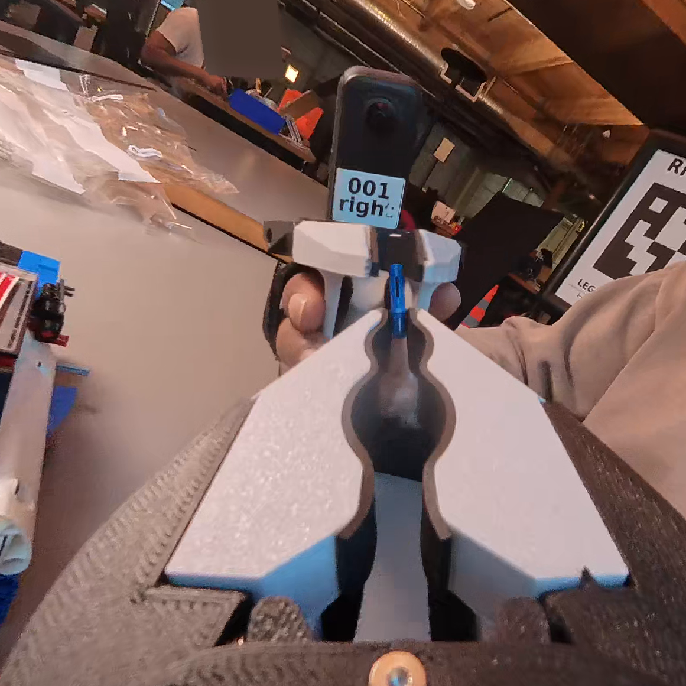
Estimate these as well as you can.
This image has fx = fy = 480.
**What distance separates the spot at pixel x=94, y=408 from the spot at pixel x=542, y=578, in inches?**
9.8in

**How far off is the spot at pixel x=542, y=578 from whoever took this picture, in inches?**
2.4in

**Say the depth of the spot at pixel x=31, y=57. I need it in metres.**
0.868m

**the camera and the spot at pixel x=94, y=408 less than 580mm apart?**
yes

